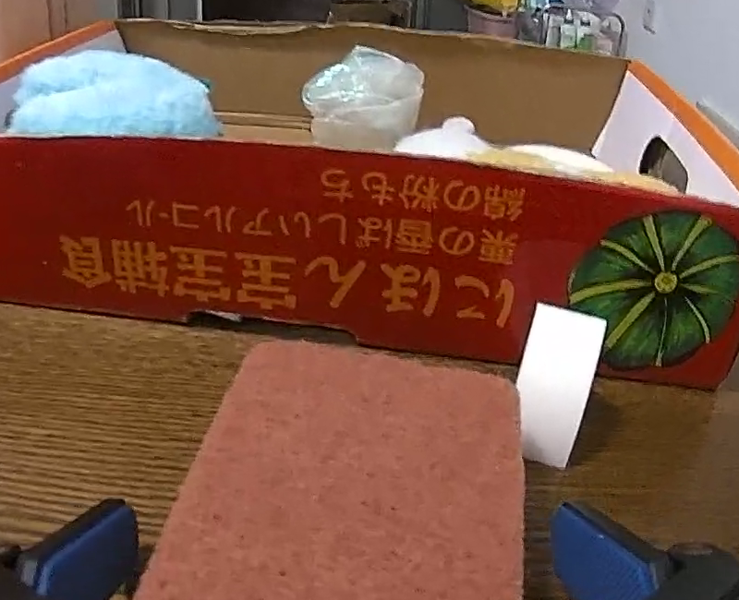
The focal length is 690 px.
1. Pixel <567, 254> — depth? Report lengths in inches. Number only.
7.8
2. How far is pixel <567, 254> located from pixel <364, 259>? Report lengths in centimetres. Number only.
6.1
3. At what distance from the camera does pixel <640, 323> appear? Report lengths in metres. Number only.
0.208
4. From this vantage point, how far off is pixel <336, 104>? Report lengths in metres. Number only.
0.329
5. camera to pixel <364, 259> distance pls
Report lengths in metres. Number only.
0.209
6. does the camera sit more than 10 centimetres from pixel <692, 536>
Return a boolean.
True
